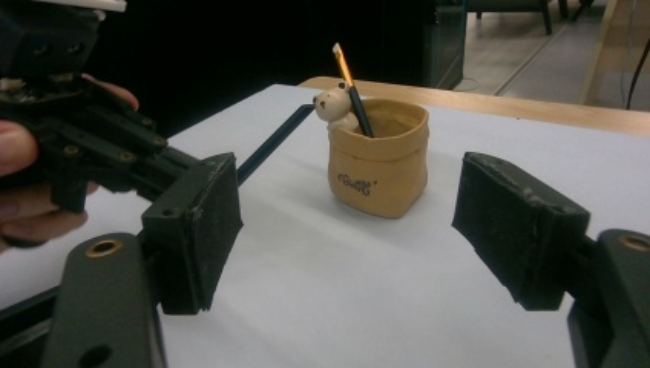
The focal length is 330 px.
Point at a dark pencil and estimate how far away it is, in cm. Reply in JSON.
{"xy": [357, 105], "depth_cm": 27.5}
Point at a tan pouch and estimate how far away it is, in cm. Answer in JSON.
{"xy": [377, 164], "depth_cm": 24.4}
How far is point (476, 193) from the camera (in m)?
0.096
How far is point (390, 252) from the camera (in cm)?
24.7
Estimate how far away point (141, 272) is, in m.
0.061
